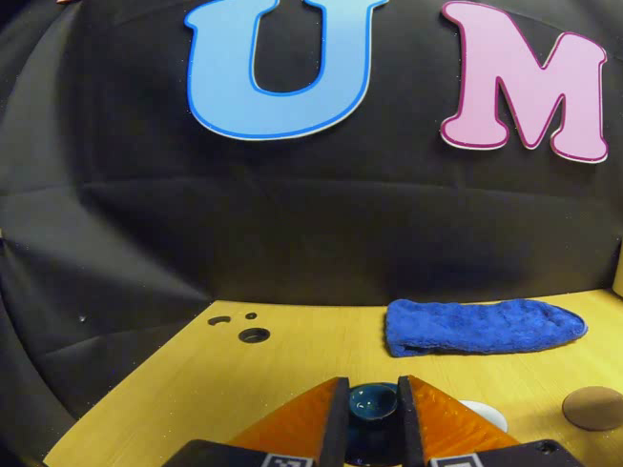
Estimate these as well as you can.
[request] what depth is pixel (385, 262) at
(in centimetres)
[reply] 53.0 centimetres.
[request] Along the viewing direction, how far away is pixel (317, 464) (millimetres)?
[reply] 67 millimetres from the camera.
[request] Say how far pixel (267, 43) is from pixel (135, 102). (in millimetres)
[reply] Around 250 millimetres.
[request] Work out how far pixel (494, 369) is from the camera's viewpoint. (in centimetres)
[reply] 33.6 centimetres.
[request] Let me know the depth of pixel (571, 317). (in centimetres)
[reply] Somewhere near 35.5 centimetres.
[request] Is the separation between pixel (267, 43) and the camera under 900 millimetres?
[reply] Yes
